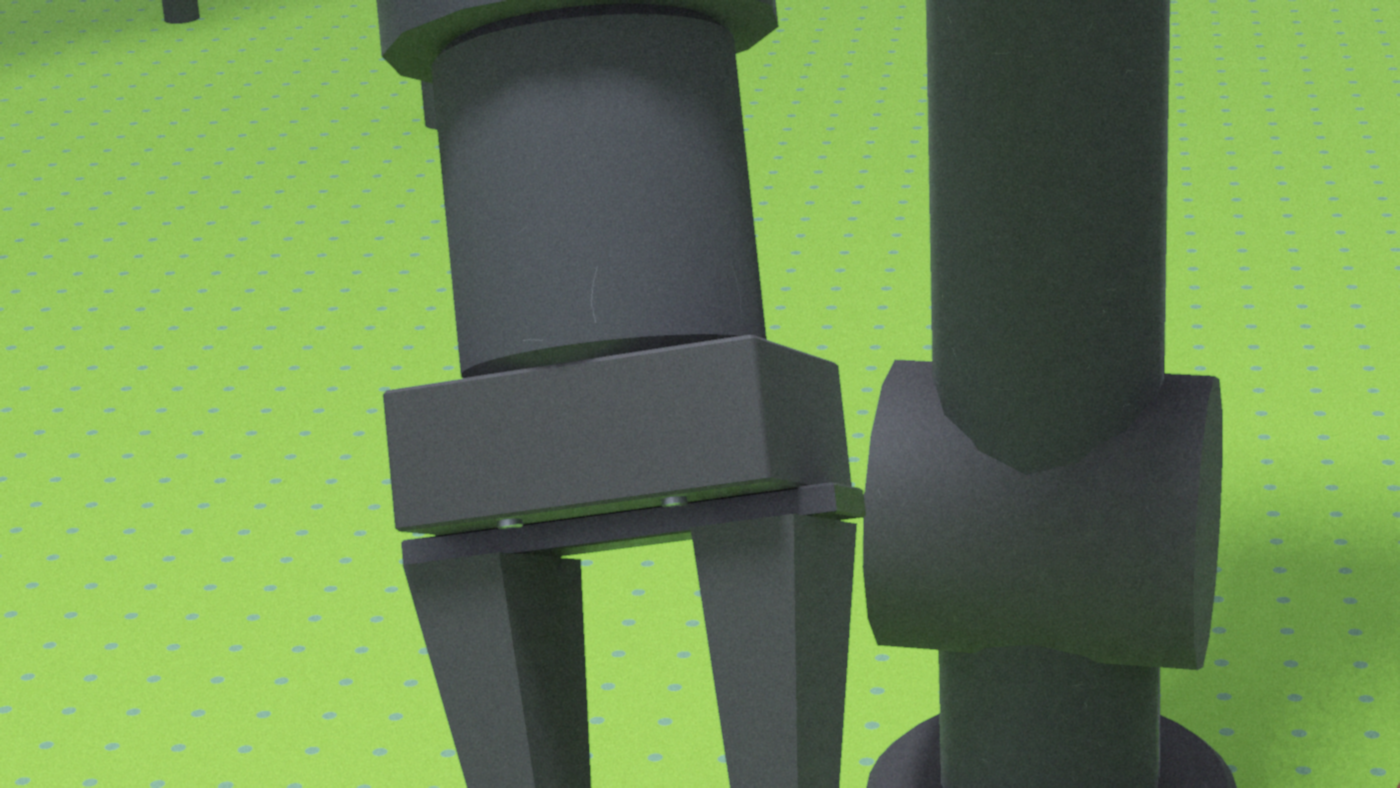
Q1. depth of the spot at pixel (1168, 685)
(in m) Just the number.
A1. 1.20

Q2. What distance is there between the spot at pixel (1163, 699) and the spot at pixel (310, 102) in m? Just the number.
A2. 1.01

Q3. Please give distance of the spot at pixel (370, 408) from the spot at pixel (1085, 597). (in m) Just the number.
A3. 0.62

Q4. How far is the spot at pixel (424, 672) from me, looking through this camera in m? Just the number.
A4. 1.25

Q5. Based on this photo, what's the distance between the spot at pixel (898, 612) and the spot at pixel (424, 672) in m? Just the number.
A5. 0.31

